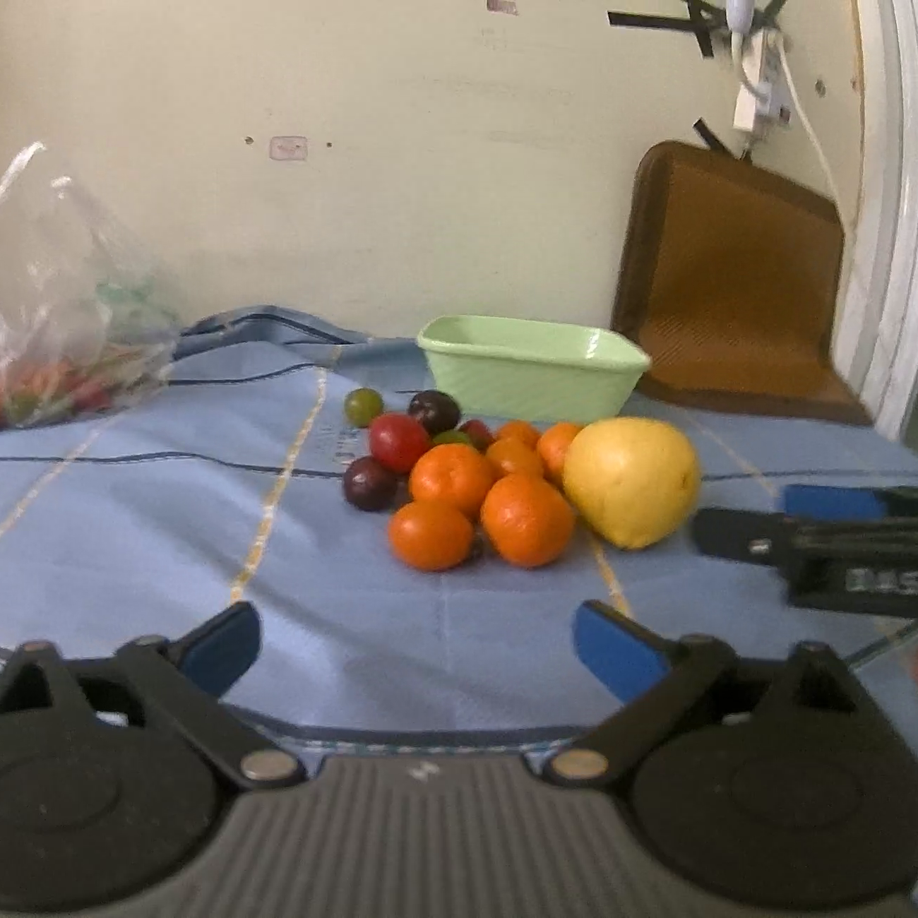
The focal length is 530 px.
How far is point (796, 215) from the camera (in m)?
0.47
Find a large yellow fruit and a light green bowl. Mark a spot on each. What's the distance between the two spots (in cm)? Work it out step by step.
Large yellow fruit: at (632, 473), depth ≈ 22.1 cm
Light green bowl: at (507, 368), depth ≈ 36.1 cm
Difference in the image plane ≈ 8.4 cm
Depth difference = 36.1 − 22.1 = 14.0 cm
Distance = √(difference in the image plane² + depth difference²) = √(8.4² + 14.0²) = 16.3 cm
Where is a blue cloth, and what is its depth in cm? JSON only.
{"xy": [99, 534], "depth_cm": 23.1}
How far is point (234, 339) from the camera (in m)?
0.48
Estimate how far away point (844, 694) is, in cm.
6.4
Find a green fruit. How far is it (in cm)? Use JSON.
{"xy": [361, 403], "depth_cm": 35.2}
